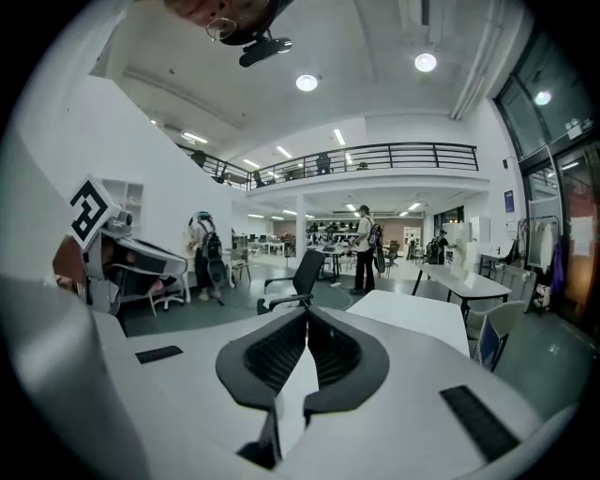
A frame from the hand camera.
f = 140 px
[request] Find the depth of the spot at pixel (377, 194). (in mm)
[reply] 3497mm.
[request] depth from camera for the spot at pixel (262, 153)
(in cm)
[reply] 479.9cm.
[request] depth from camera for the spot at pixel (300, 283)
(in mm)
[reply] 1254mm.
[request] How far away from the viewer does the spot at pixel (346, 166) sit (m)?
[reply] 3.485m.
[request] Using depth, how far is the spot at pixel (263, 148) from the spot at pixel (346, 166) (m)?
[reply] 3.226m.
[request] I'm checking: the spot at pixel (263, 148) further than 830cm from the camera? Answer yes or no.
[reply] No.
